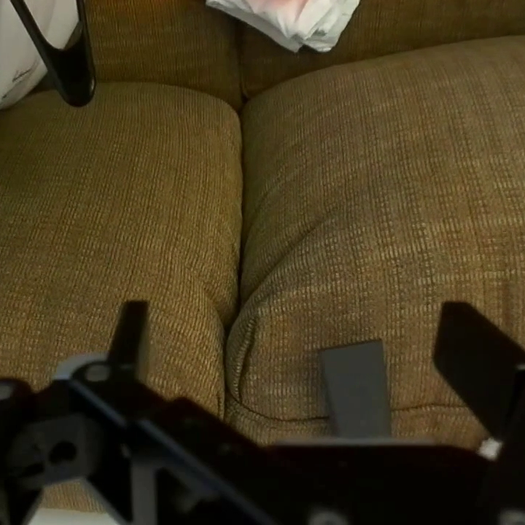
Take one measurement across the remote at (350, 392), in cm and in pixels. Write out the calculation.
Physical span ≈ 5.0 cm
Endpoints: (322, 396), (388, 389)
Span in pixels = √((388 - 322)² + (396 - 389)²) = 66 px
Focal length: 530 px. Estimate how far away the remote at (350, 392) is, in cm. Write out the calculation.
Depth = focal length · physical span / span in pixels = 530 · 5.0 / 66 = 40.2 cm
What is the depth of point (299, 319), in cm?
43.9
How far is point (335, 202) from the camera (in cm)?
49.0
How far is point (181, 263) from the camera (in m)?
0.484
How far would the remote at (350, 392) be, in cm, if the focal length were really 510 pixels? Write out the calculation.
Depth = focal length · physical span / span in pixels = 510 · 5.0 / 66 = 38.6 cm
